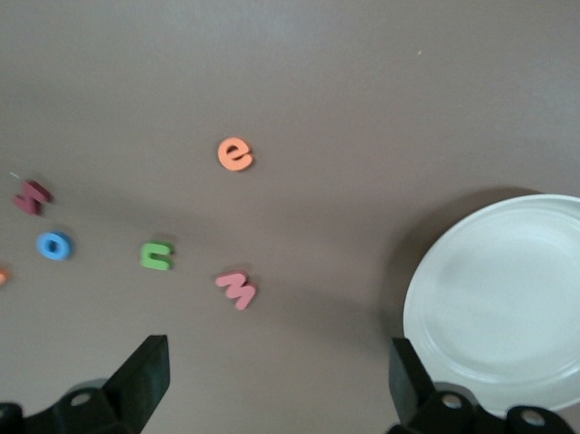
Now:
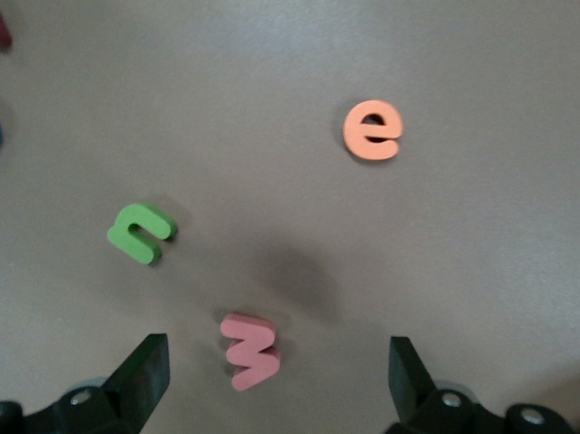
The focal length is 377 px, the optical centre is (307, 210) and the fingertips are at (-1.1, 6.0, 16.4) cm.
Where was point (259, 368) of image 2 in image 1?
[246, 295]
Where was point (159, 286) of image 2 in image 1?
[179, 277]
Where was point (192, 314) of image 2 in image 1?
[201, 282]
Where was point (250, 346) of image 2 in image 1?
[235, 286]
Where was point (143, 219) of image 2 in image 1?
[153, 249]
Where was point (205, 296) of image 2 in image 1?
[203, 271]
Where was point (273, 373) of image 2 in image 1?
[253, 294]
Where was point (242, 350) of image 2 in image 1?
[232, 290]
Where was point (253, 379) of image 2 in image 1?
[245, 301]
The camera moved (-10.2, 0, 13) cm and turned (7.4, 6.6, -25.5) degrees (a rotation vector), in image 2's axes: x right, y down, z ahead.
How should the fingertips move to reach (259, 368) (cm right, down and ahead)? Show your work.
In image 1: (246, 295)
Lens distortion: small
Corrected for the turn = (246, 295) rotated by (-7.4, -6.6, 25.5) degrees = (155, 303)
Shift in x = 155 - 259 = -104 px
Pixels from centre = 155 - 307 = -152 px
Depth = (focal length * move right - pixels from centre * move ahead) / shift = (377 * (-10.2) - (-152) * 13) / (-104) = (-3845.4 - (-1976)) / (-104) = -1869.4 / (-104) = 18.0 cm
Right of the camera = (x - centre x) * depth / focal length = (259 - 307) * 18.0 / 377 = -2.3 cm
Down from the camera = (y - centre y) * depth / focal length = (368 - 210) * 18.0 / 377 = 7.5 cm
Offset = (right, down, depth) - fingertips = (-2.3, 7.5, 18.0) - (-1.1, 6.0, 16.4) = (-1.2, 1.5, 1.6) cm
Between the fingers? no
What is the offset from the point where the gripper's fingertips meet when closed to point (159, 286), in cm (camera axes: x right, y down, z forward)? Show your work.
In image 1: (179, 277)
Lens distortion: small
Corrected for the turn = (179, 277) rotated by (-7.4, -6.6, 25.5) degrees = (97, 255)
Shift in x = 97 - 159 = -62 px
Pixels from centre = 97 - 307 = -210 px
Depth = (focal length * move right - pixels from centre * move ahead) / shift = (377 * (-10.2) - (-210) * 13) / (-62) = (-3845.4 - (-2730)) / (-62) = -1115.4 / (-62) = 18.0 cm
Right of the camera = (x - centre x) * depth / focal length = (159 - 307) * 18.0 / 377 = -7.1 cm
Down from the camera = (y - centre y) * depth / focal length = (286 - 210) * 18.0 / 377 = 3.6 cm
Offset = (right, down, depth) - fingertips = (-7.1, 3.6, 18.0) - (-1.1, 6.0, 16.4) = (-6.0, -2.4, 1.6) cm
Between the fingers? no
